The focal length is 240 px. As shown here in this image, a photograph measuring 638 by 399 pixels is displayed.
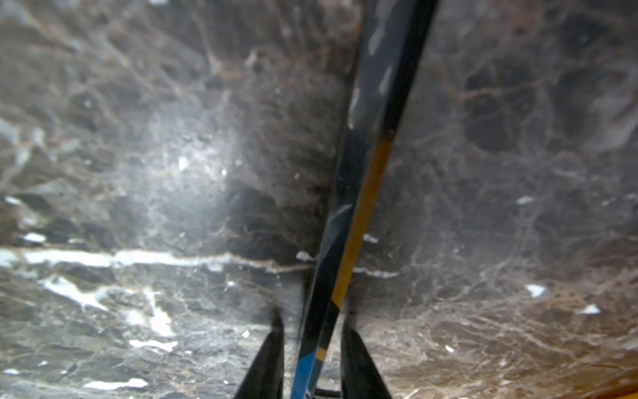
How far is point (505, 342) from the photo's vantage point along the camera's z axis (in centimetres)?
10.2

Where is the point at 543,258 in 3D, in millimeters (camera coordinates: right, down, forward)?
(67, 16, 76)

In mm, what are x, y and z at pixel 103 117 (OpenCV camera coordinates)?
(-43, -15, 47)

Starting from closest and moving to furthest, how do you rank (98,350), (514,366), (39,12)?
(39,12) → (98,350) → (514,366)

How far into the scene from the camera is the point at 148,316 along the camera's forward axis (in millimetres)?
83

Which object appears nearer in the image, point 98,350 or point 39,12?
point 39,12

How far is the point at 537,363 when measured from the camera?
0.374 feet

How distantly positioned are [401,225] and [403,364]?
0.077m

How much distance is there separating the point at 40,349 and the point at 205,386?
0.067 meters

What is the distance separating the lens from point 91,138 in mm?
49

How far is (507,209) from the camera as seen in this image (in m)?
0.064

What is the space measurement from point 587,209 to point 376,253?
0.180 feet

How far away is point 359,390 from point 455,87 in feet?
0.232

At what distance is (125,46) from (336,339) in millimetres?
100

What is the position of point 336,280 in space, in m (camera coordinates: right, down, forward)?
(0.005, 0.023, 0.074)

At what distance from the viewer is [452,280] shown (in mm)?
78

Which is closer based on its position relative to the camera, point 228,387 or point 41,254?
point 41,254

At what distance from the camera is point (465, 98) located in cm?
4.9

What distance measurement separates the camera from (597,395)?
0.451 feet

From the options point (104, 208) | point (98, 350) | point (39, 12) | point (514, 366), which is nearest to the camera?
point (39, 12)

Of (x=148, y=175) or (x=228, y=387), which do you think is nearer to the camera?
(x=148, y=175)

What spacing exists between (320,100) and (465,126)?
3.1cm

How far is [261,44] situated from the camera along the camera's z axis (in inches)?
1.65
